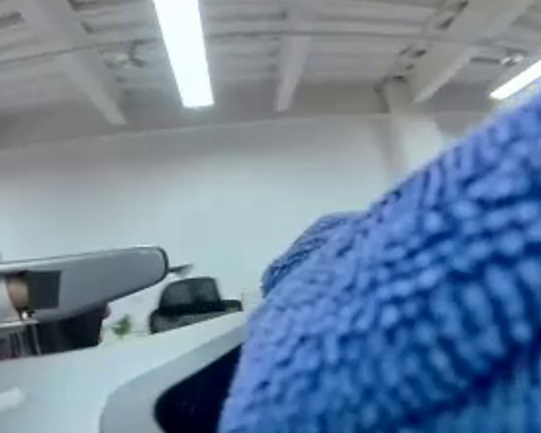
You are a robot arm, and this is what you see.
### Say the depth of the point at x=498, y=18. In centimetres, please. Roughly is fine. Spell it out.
One hundred fifty centimetres

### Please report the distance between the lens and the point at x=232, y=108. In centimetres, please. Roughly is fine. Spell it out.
Two hundred eighty-eight centimetres

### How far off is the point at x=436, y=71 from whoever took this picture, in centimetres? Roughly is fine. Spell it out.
Two hundred thirty-eight centimetres

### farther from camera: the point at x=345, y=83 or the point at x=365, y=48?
The point at x=345, y=83

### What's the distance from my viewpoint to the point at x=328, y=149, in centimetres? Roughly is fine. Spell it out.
Two hundred ninety-five centimetres

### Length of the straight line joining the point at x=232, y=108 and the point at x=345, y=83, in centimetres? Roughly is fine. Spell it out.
One hundred twenty-eight centimetres

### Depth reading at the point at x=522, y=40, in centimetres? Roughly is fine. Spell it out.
Two hundred fifteen centimetres

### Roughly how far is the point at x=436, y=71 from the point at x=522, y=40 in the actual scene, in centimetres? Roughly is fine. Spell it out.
One hundred twenty-one centimetres

